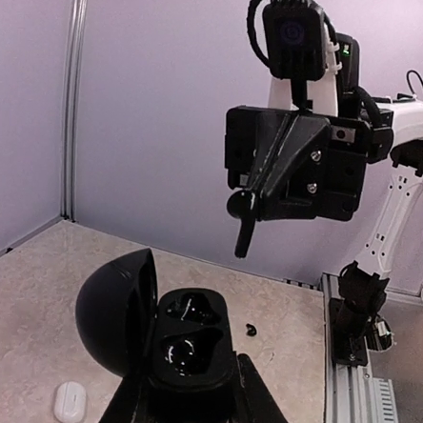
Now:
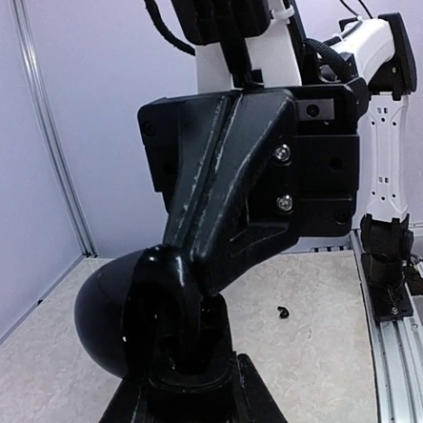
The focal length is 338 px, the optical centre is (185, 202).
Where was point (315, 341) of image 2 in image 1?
[276, 365]
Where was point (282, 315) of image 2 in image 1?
[249, 333]
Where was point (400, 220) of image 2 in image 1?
[380, 278]
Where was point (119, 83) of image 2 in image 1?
[159, 65]
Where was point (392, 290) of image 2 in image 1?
[353, 338]
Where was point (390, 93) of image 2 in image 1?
[415, 169]
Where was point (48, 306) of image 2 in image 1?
[18, 256]
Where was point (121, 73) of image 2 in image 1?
[164, 57]
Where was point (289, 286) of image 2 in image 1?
[259, 307]
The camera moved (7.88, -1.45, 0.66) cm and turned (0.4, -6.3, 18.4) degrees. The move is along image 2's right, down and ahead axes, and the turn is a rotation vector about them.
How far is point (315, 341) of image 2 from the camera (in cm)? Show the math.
Same point in image 1: (276, 365)
Lens distortion: too large to triangulate
Depth by eye ≈ 47.0 cm
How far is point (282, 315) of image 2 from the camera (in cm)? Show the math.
Same point in image 1: (249, 333)
Lens distortion: too large to triangulate
Depth by eye ≈ 54.2 cm
